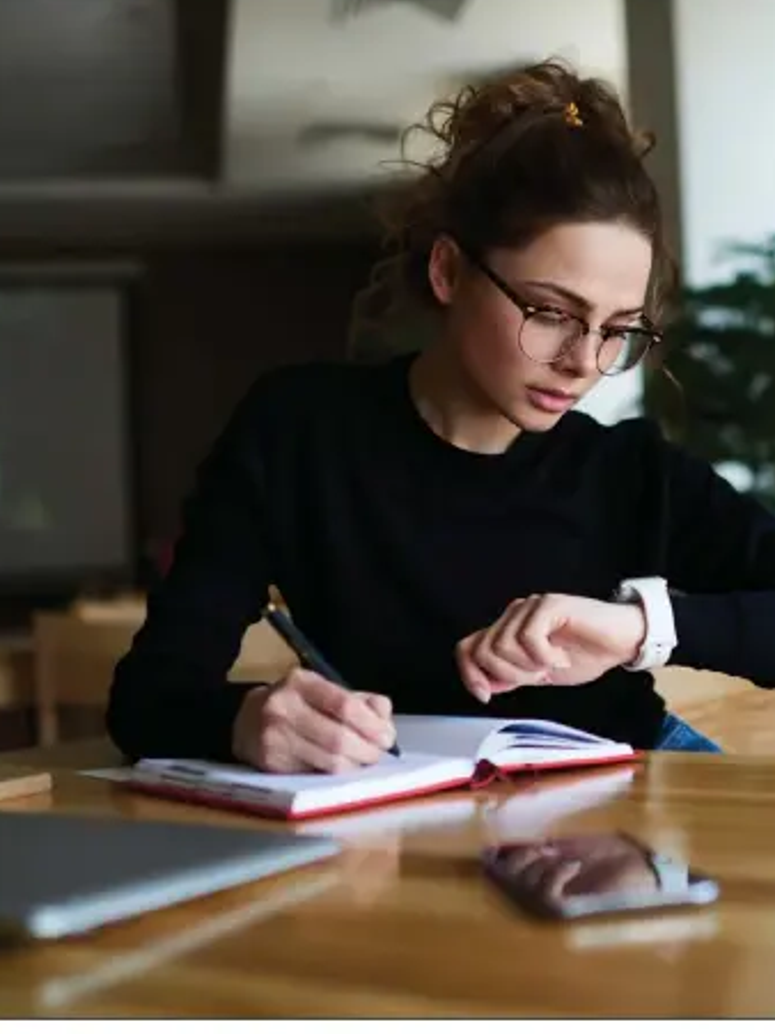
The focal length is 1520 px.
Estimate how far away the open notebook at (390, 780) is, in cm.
91.7
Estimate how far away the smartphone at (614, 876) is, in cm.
64.9
